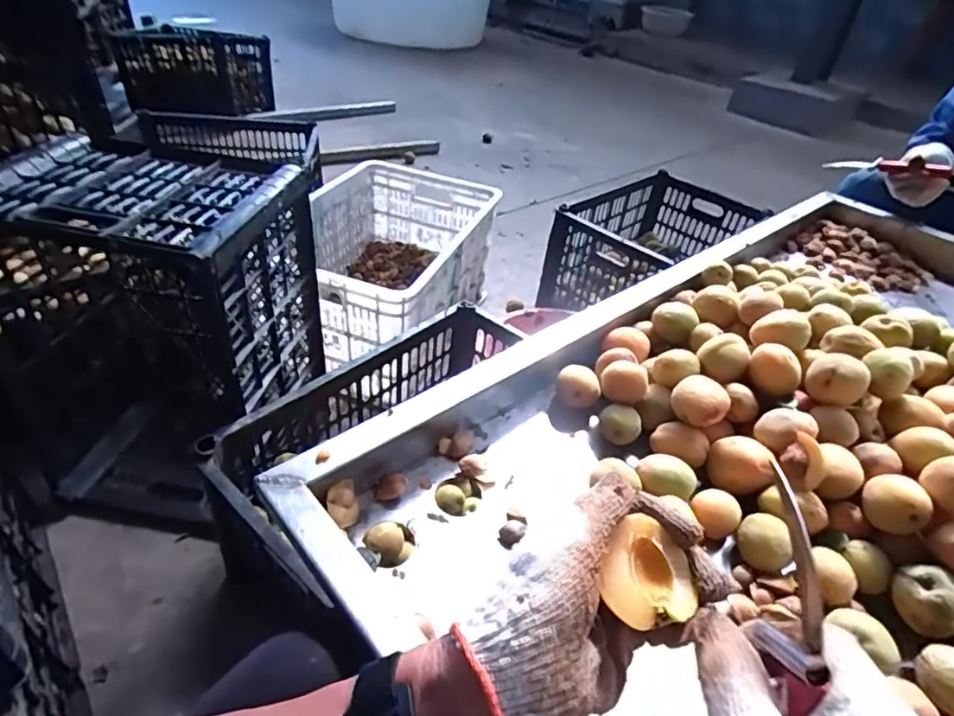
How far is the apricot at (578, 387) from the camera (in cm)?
53.9
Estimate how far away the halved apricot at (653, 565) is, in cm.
27.2
